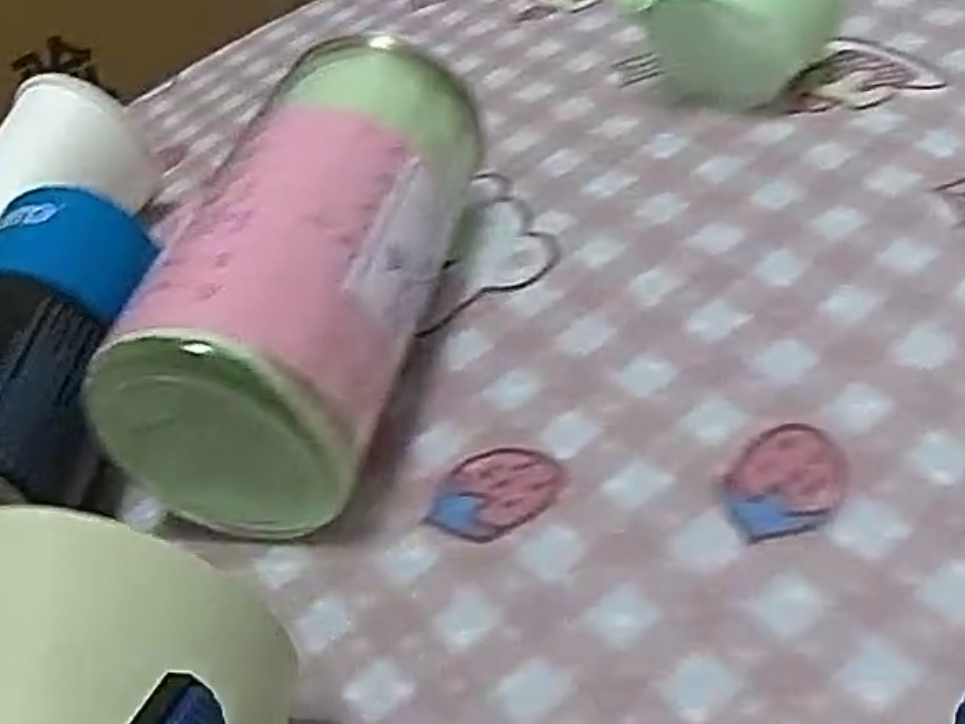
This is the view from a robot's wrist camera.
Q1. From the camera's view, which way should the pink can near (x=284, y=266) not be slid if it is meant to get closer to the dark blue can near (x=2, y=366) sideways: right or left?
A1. right

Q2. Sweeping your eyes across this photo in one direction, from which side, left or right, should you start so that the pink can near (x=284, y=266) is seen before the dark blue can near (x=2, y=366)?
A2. right

